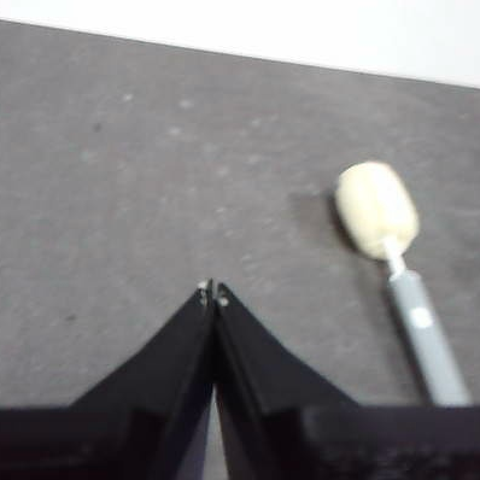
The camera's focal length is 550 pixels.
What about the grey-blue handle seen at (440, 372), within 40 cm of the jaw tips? yes
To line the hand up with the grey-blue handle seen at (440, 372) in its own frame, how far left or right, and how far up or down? 13.3 cm right; 14.0 cm down
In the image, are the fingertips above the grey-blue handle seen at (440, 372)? yes
